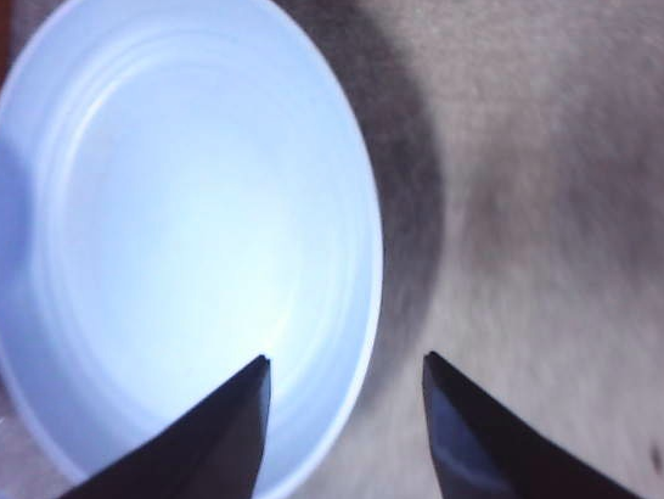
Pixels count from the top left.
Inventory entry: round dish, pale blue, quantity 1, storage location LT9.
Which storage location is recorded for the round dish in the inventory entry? The recorded storage location is LT9.
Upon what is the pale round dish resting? A greyish-brown surface
Camera-to-surface at column 196, row 323 range? Use cm. Write numbers in words. twenty-three centimetres
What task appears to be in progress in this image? Possibly grasping the dish's rim
The matte blue round plate @ column 91, row 107 is how far from the camera? Use cm. Write numbers in words. twenty-five centimetres
what is distance between the surface at column 196, row 323 and the matte blue round plate @ column 91, row 107
Use cm. Write numbers in words. eleven centimetres
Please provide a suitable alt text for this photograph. A pale, round dish with a raised rim lies on a greyish-brown surface, with two dark gripper fingers in the foreground.
